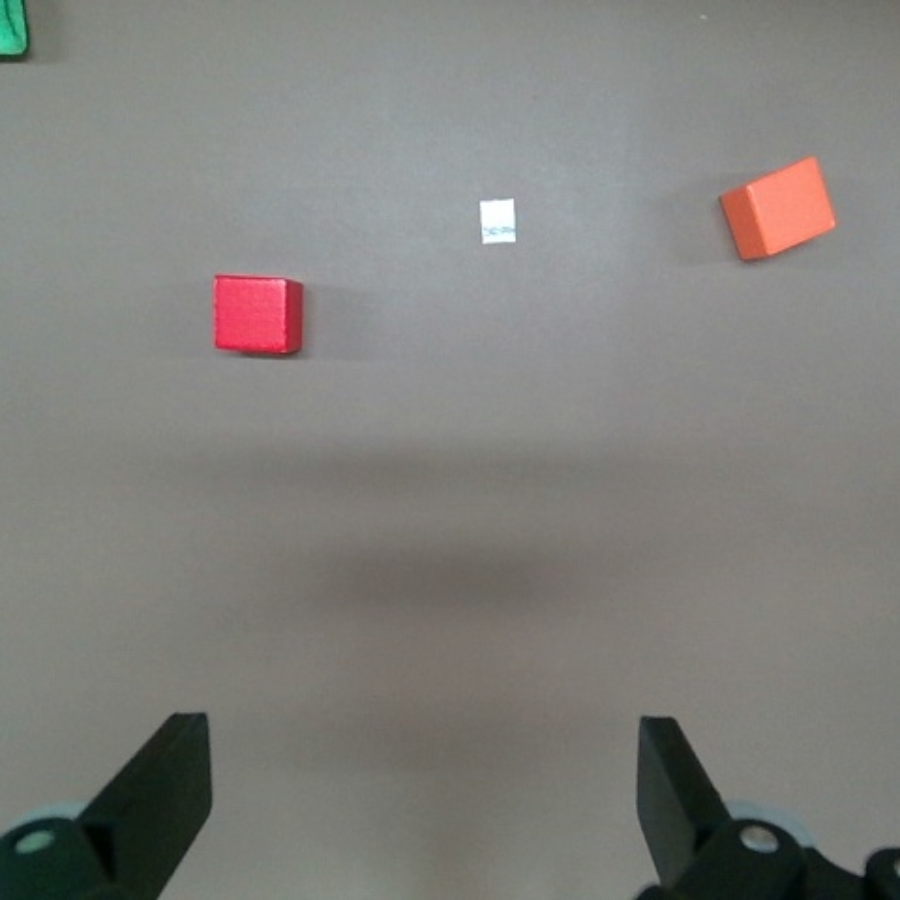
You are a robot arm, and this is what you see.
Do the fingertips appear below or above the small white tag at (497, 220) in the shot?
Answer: below
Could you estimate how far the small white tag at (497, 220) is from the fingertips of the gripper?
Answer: 42.7 centimeters
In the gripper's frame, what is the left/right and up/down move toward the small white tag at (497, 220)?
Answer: 2.8 centimeters to the right, 20.1 centimeters up
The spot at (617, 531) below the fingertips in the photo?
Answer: no
